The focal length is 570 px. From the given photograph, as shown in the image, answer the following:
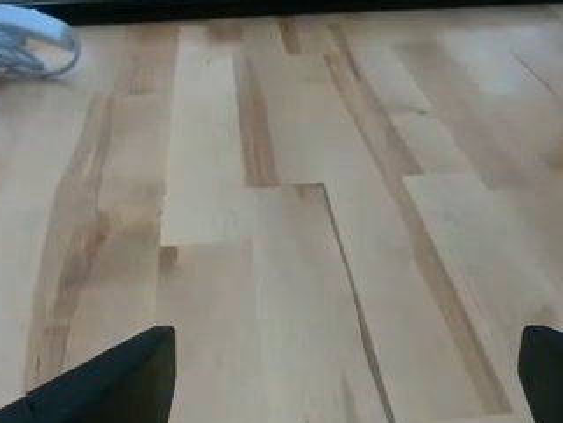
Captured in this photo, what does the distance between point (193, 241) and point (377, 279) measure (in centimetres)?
9.1

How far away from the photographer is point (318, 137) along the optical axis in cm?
35.7

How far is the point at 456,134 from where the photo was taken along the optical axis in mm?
357

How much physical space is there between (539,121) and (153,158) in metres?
0.25

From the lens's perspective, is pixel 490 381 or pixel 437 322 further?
pixel 437 322

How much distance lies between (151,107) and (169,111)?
0.047 feet

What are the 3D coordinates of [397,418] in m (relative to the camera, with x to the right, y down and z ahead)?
(0.041, 0.073, 0.195)

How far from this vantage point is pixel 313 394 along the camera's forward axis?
0.671 ft

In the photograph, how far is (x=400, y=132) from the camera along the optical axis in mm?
359

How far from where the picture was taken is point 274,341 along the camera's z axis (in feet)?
0.74

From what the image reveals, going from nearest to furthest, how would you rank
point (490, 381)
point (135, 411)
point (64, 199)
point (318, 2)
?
1. point (135, 411)
2. point (490, 381)
3. point (64, 199)
4. point (318, 2)

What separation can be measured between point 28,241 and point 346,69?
0.862 feet

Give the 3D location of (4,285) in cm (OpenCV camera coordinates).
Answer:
(-12.4, 3.3, 25.6)

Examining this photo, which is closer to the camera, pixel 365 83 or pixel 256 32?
pixel 365 83

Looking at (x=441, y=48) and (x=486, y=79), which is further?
(x=441, y=48)

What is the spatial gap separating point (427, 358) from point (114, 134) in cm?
24.4

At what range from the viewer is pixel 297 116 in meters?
0.38

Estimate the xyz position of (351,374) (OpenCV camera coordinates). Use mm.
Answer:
(27, 62, 211)

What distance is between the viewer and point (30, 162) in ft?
1.11

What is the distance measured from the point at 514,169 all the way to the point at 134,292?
22.0 cm

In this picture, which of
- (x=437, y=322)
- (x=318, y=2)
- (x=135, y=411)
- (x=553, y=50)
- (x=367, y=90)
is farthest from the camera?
(x=318, y=2)

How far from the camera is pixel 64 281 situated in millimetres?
256

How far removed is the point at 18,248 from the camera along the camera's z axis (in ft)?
0.91
